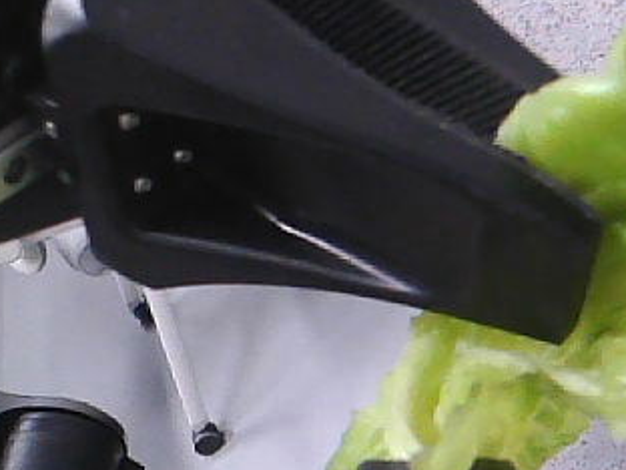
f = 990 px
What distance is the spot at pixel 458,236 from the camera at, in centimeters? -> 12.1 centimeters
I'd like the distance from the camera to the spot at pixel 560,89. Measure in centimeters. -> 12.1 centimeters
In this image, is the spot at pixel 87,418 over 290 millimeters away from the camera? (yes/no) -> Yes
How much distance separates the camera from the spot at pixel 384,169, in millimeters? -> 123 millimeters
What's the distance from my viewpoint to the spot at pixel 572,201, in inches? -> 4.6 inches
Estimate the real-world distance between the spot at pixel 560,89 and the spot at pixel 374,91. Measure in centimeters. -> 2.3 centimeters
